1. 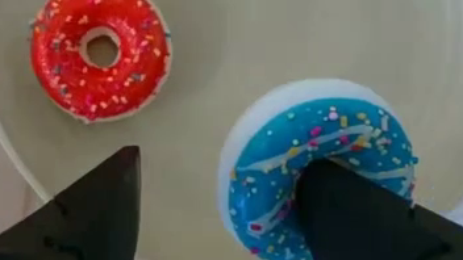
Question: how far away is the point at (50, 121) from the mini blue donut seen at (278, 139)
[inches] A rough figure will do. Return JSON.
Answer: {"result_in": 3}

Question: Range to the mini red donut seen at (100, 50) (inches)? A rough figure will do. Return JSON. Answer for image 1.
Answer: {"result_in": 6}

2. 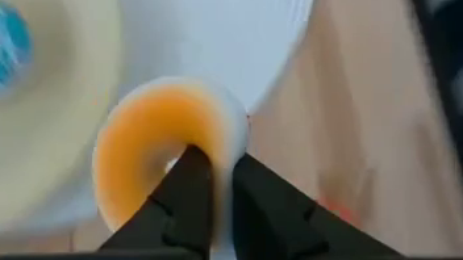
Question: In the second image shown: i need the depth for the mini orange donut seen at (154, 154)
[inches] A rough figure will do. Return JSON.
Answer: {"result_in": 4}

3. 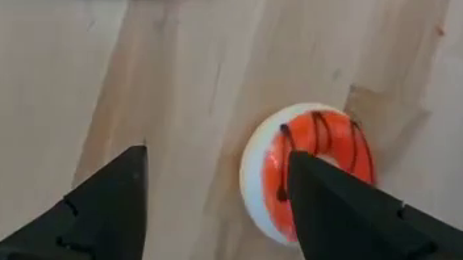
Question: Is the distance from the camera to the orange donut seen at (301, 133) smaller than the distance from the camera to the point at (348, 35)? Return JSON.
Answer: {"result": true}

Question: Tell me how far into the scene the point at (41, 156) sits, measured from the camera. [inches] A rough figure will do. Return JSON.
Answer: {"result_in": 5}

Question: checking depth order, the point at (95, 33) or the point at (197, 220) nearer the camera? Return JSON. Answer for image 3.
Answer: {"result": "point at (95, 33)"}

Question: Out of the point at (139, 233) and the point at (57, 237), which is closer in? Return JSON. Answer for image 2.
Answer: {"result": "point at (139, 233)"}

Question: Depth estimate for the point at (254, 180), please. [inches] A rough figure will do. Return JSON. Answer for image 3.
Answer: {"result_in": 6}

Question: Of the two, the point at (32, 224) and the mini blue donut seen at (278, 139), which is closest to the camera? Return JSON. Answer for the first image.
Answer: {"result": "point at (32, 224)"}

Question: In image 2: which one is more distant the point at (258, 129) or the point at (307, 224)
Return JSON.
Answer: {"result": "point at (258, 129)"}

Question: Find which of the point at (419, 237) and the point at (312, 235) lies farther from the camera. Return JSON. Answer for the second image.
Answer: {"result": "point at (419, 237)"}

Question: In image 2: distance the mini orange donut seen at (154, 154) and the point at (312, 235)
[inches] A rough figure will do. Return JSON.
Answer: {"result_in": 2}

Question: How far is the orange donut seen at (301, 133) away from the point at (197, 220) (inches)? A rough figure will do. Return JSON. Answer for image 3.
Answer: {"result_in": 2}

